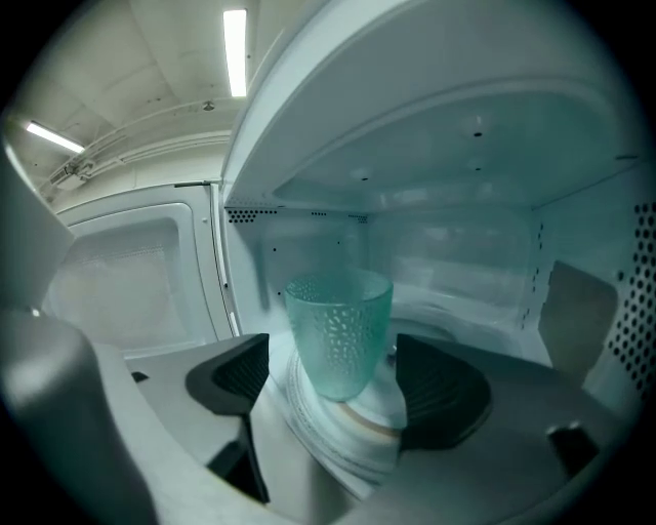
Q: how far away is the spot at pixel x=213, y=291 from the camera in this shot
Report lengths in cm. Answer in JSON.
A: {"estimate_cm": 15.0}
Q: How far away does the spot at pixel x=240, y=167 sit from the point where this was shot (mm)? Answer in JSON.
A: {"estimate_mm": 69}
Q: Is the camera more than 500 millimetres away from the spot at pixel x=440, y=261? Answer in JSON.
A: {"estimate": false}
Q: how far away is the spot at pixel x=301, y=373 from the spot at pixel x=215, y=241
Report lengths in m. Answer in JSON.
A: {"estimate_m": 0.167}
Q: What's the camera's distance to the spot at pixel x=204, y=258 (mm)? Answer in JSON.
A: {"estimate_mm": 141}
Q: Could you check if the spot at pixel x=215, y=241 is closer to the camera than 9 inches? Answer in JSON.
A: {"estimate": true}
